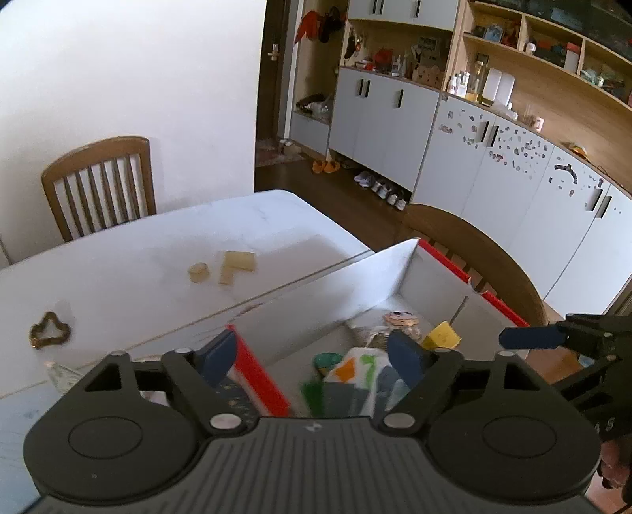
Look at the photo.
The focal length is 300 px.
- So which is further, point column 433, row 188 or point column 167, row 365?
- point column 433, row 188
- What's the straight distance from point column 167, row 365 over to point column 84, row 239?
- ~56.0 cm
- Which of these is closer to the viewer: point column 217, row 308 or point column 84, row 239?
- point column 217, row 308
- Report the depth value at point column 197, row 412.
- ~6.2 cm
